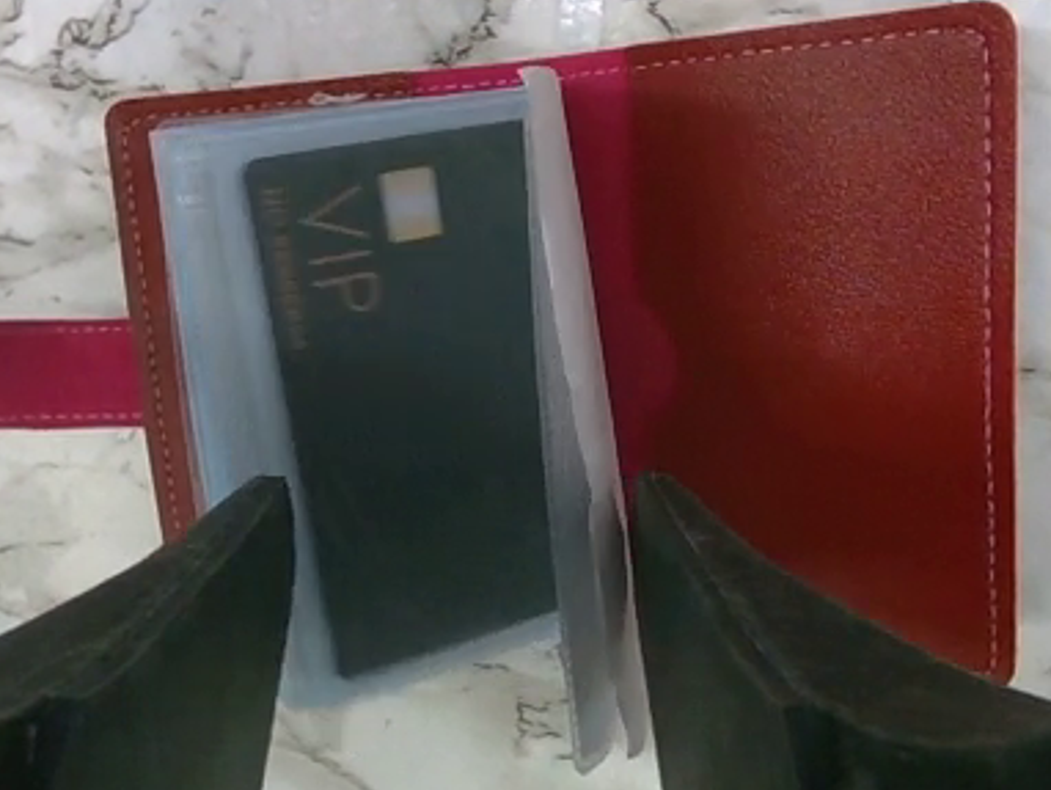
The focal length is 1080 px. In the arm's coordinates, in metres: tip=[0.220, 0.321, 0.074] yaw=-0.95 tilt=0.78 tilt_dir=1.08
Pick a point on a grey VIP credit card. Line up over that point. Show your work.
Grey VIP credit card: at (394, 243)
Spot straight below the gripper: (508, 469)
Gap right in the picture ≈ -0.016 m
Gap up in the picture ≈ 0.035 m
Picture right, in the arm's axes = (cos(yaw), sin(yaw)) = (cos(-0.95), sin(-0.95)) = (0.582, -0.813)
Picture up, in the arm's axes = (-sin(yaw), cos(yaw)) = (0.813, 0.582)
Move = gap right · picture right + gap up · picture up = -0.016 · (0.582, -0.813) + 0.035 · (0.813, 0.582) = (0.019, 0.033) m
Goal = tip + move = (0.220, 0.321) + (0.019, 0.033) = (0.239, 0.354) m
Length of the move = √(0.019² + 0.033²) = 0.038 m
Lined up before moving (within 0.02 m)? 0.038 ≥ 0.02, so no
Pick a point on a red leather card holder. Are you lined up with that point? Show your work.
Red leather card holder: at (799, 188)
Spot straight below the gripper: (508, 469)
Gap right in the picture ≈ 0.038 m
Gap up in the picture ≈ 0.041 m
Picture right, in the arm's axes = (cos(yaw), sin(yaw)) = (cos(-0.95), sin(-0.95)) = (0.582, -0.813)
Picture up, in the arm's axes = (-sin(yaw), cos(yaw)) = (0.813, 0.582)
Move = gap right · picture right + gap up · picture up = 0.038 · (0.582, -0.813) + 0.041 · (0.813, 0.582) = (0.055, -0.007) m
Goal = tip + move = (0.220, 0.321) + (0.055, -0.007) = (0.275, 0.314) m
Length of the move = √(0.055² + (-0.007)²) = 0.055 m
Lined up (within 0.02 m)? 0.055 ≥ 0.02, so no
